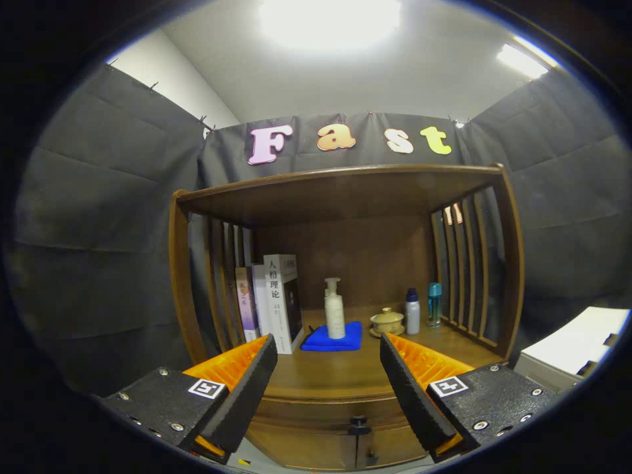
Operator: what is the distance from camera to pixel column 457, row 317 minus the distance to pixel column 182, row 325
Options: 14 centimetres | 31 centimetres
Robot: 14 centimetres
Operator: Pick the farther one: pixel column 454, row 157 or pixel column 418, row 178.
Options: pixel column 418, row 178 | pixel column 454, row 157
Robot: pixel column 454, row 157
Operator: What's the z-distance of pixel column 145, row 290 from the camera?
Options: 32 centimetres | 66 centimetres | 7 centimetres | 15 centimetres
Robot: 66 centimetres
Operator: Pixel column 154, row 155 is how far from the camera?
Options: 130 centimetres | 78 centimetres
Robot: 78 centimetres
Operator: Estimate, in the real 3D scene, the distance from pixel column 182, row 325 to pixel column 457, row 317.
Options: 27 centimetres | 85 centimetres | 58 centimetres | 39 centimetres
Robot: 58 centimetres
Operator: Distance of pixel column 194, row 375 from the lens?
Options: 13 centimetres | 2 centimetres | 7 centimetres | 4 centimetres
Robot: 7 centimetres
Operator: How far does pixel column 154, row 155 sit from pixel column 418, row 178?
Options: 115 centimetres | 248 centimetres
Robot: 115 centimetres
